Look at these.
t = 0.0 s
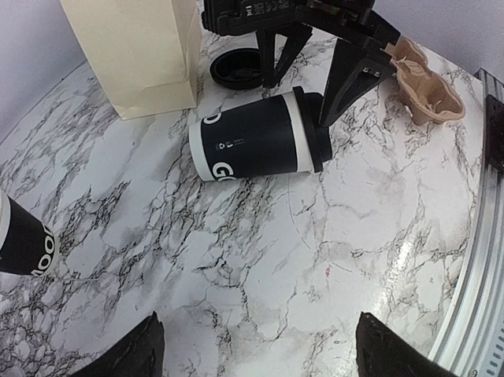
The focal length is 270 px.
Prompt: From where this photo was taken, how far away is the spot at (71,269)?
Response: 24.1 cm

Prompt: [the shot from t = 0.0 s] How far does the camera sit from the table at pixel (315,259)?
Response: 24.8 cm

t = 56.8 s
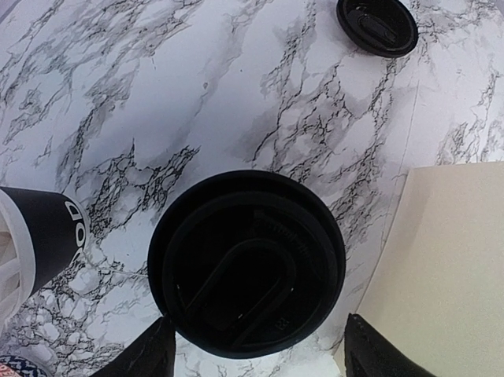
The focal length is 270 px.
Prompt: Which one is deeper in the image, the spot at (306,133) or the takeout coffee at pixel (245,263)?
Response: the spot at (306,133)

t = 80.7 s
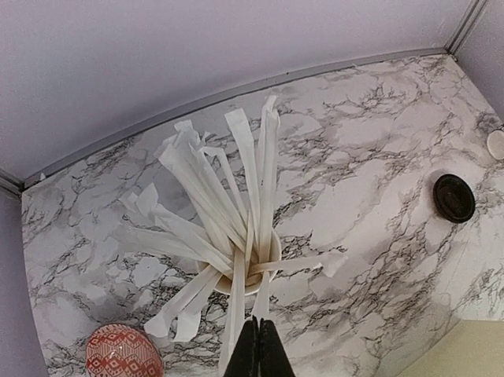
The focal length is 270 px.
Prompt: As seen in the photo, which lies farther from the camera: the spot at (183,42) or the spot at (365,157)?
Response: the spot at (365,157)

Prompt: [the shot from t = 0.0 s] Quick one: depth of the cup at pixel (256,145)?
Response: 23.1 cm

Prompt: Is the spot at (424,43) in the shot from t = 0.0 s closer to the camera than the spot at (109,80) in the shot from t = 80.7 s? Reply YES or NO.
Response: NO

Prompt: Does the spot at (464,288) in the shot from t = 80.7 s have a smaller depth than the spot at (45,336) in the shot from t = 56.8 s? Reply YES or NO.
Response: NO

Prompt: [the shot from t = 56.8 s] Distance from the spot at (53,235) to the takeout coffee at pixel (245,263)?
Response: 13.8 cm

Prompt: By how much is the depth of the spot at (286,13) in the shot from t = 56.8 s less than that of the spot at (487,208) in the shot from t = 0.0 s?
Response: 5.1 cm

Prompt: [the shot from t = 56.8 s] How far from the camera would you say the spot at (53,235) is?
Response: 14.0 cm

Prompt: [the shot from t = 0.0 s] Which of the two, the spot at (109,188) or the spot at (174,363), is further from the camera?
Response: the spot at (109,188)

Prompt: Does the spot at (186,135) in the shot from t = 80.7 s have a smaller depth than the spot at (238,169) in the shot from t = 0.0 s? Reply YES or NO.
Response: YES

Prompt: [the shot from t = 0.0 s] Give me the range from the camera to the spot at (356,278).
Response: 23.8 cm

